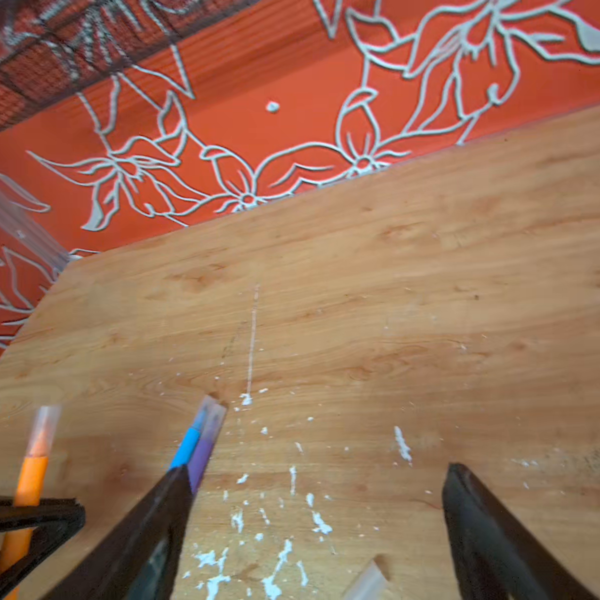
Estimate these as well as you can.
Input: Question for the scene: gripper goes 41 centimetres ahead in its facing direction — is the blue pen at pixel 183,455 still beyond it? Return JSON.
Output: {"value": false}
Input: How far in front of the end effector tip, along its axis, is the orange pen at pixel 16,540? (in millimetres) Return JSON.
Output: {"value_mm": 80}
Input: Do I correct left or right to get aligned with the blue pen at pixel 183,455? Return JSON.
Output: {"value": "left"}
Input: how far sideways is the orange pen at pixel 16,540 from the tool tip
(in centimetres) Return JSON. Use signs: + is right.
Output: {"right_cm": -21.4}
